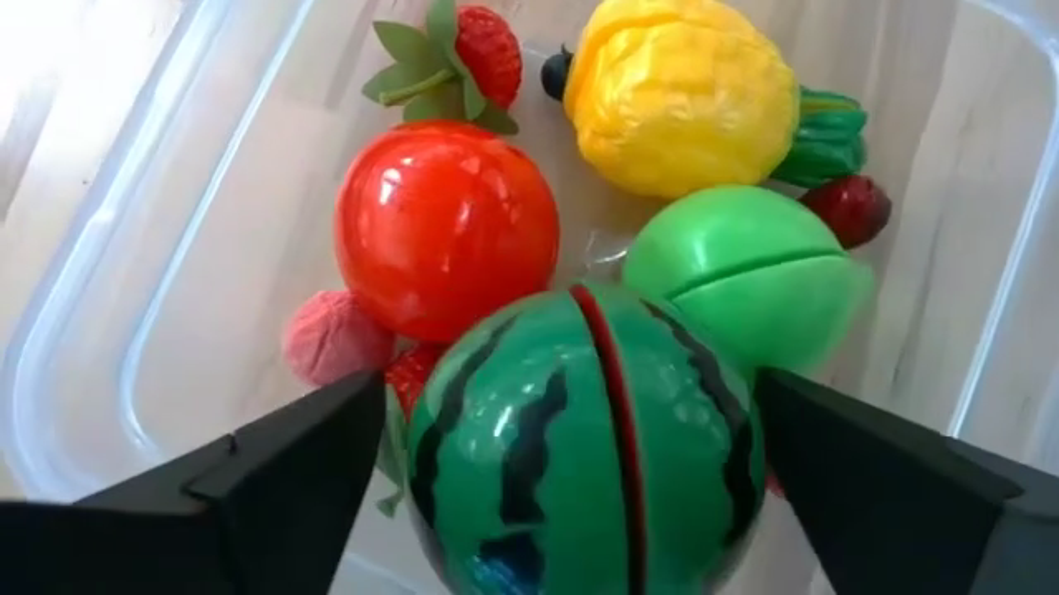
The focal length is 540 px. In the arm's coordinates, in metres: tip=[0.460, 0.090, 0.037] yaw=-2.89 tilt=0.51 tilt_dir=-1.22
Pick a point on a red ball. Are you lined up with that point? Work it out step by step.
Red ball: pixel (444, 223)
Spot straight below the gripper: (583, 395)
Gap right in the image ≈ -0.029 m
Gap up in the image ≈ 0.036 m
Image right, in the arm's axes = (cos(yaw), sin(yaw)) = (cos(-2.89), sin(-2.89)) = (-0.969, -0.249)
Image up, in the arm's axes = (-sin(yaw), cos(yaw)) = (0.249, -0.969)
Move = gap right × image right + gap up × image up = -0.029 × (-0.969, -0.249) + 0.036 × (0.249, -0.969) = (0.037, -0.028) m
New position = tip + move = (0.460, 0.090) + (0.037, -0.028) = (0.497, 0.062) m
Length of the move = √(0.037² + (-0.028)²) = 0.046 m
Lined up (within 0.02 m)? 0.046 ≥ 0.02, so no
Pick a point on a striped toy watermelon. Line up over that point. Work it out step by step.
Striped toy watermelon: pixel (579, 447)
Spot straight below the gripper: (583, 395)
Gap right in the image ≈ -0.002 m
Gap up in the image ≈ -0.007 m
Image right, in the arm's axes = (cos(yaw), sin(yaw)) = (cos(-2.89), sin(-2.89)) = (-0.969, -0.249)
Image up, in the arm's axes = (-sin(yaw), cos(yaw)) = (0.249, -0.969)
Move = gap right × image right + gap up × image up = -0.002 × (-0.969, -0.249) + (-0.007) × (0.249, -0.969) = (0.000, 0.007) m
New position = tip + move = (0.460, 0.090) + (0.000, 0.007) = (0.460, 0.097) m
Length of the move = √(0.000² + 0.007²) = 0.007 m
Lined up already (within 0.02 m)? 0.007 < 0.02, so yes
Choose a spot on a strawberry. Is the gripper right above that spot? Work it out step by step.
Strawberry: pixel (480, 53)
Spot straight below the gripper: (583, 395)
Gap right in the image ≈ -0.025 m
Gap up in the image ≈ 0.090 m
Image right, in the arm's axes = (cos(yaw), sin(yaw)) = (cos(-2.89), sin(-2.89)) = (-0.969, -0.249)
Image up, in the arm's axes = (-sin(yaw), cos(yaw)) = (0.249, -0.969)
Move = gap right × image right + gap up × image up = -0.025 × (-0.969, -0.249) + 0.090 × (0.249, -0.969) = (0.047, -0.081) m
New position = tip + move = (0.460, 0.090) + (0.047, -0.081) = (0.507, 0.009) m
Length of the move = √(0.047² + (-0.081)²) = 0.094 m
Lined up (within 0.02 m)? 0.094 ≥ 0.02, so no
